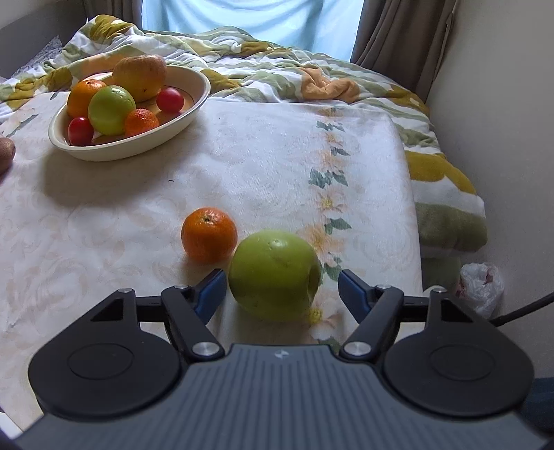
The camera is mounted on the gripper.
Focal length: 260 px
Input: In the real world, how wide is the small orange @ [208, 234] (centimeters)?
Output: 3.7 centimeters
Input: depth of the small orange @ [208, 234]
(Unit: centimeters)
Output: 15.0 centimeters
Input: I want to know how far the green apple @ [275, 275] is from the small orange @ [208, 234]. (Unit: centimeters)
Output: 5.8 centimeters
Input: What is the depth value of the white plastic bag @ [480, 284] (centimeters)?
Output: 48.3 centimeters
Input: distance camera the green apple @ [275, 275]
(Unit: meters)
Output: 0.112 meters
